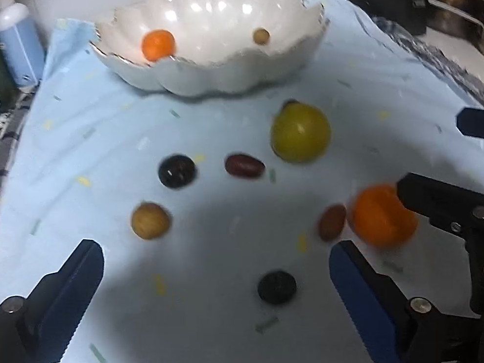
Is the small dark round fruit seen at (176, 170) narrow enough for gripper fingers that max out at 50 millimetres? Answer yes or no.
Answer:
Yes.
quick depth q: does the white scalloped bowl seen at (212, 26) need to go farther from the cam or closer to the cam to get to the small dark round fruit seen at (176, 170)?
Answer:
Closer.
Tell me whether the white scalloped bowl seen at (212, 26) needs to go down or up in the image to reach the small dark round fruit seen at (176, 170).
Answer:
Down.
